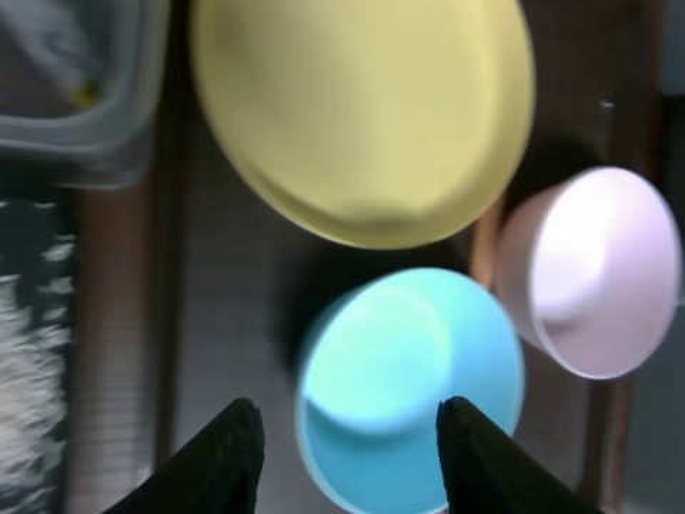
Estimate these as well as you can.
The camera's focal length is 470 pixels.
What's the camera's distance to the point at (287, 232)?
(A) 23.6 centimeters (B) 49.9 centimeters (C) 72.5 centimeters (D) 34.3 centimeters
A
How far does the camera sit from the point at (505, 290)?
(A) 55.8 centimeters (B) 26.6 centimeters
B
Camera-to-point at (383, 193) range?
(A) 127.8 centimeters (B) 43.3 centimeters (C) 74.4 centimeters (D) 25.2 centimeters
D
For this image, determine the depth of the point at (356, 54).
(A) 54.8 centimeters (B) 24.2 centimeters (C) 82.6 centimeters (D) 36.4 centimeters
B
